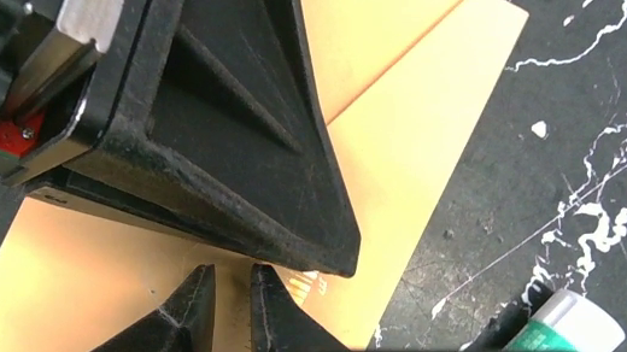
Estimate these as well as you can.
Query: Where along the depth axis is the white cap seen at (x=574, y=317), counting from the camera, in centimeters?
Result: about 14 centimeters
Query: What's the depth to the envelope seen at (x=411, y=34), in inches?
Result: about 6 inches
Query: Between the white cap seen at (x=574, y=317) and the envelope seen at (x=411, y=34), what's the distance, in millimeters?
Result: about 91 millimeters
